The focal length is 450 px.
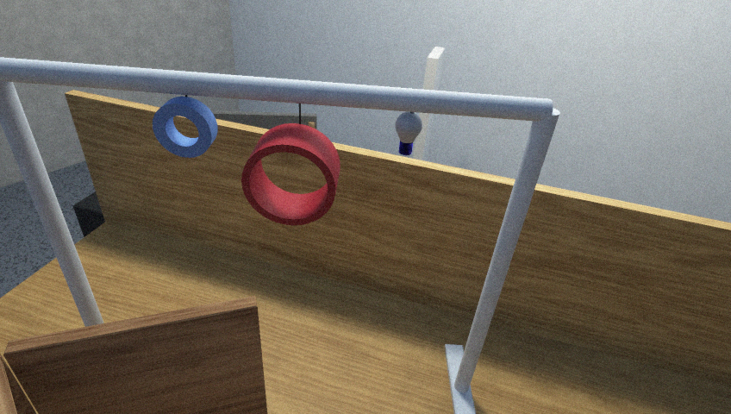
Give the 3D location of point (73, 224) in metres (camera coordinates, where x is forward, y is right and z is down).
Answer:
(2.432, -1.582, 0.096)

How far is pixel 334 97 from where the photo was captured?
16.57 inches

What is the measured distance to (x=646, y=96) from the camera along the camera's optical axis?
73.62 inches

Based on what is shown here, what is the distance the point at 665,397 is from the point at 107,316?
0.92m

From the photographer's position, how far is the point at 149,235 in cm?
94.3

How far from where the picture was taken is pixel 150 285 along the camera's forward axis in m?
0.83

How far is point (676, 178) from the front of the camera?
1.92 meters

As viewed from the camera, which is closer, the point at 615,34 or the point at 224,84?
the point at 224,84

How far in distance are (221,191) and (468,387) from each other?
542mm

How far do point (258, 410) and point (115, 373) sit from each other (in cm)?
15.7

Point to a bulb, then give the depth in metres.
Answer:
(408, 131), 0.436 metres

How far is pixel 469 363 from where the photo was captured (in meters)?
0.64

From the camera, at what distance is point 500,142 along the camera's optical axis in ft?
7.81

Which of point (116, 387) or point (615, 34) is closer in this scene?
point (116, 387)

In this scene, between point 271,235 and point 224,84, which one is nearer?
point 224,84

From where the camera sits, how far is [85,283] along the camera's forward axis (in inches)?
22.77

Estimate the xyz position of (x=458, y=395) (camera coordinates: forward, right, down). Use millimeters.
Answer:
(670, 138, 281)

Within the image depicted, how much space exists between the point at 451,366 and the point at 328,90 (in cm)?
49.6
